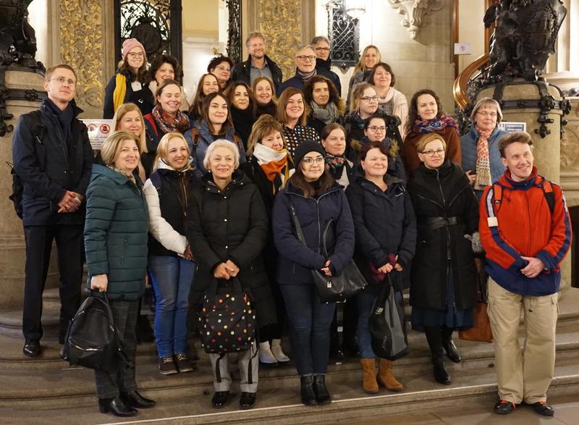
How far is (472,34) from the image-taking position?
10.8 m

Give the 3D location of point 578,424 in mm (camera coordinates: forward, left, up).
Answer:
(4156, -1723, -1264)

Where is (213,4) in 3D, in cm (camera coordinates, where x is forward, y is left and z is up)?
(1611, 175, 480)

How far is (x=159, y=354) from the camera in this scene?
444 cm

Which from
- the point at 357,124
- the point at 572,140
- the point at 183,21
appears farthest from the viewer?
the point at 183,21

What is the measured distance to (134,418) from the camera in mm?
3939

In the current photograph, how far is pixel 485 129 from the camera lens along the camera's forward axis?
512cm

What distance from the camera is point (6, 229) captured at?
5723mm

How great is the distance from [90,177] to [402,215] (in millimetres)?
1935

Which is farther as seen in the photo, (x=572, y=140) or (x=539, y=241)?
(x=572, y=140)

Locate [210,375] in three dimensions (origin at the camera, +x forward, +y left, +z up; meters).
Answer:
(4.47, 0.50, -1.04)

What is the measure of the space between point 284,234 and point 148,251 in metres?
0.89

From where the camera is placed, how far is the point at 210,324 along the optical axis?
3898 millimetres

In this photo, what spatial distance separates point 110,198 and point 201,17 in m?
12.9

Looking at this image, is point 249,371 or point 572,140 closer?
point 249,371

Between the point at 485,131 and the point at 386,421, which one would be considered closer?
the point at 386,421

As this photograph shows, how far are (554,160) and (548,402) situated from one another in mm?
2551

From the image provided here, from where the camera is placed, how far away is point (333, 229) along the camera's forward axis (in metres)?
4.22

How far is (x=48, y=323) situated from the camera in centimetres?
498

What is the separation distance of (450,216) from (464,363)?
114 centimetres

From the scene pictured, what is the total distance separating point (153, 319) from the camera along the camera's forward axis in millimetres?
5105

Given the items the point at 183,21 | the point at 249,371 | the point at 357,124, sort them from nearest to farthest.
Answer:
the point at 249,371 < the point at 357,124 < the point at 183,21

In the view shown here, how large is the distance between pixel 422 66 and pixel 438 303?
267 inches
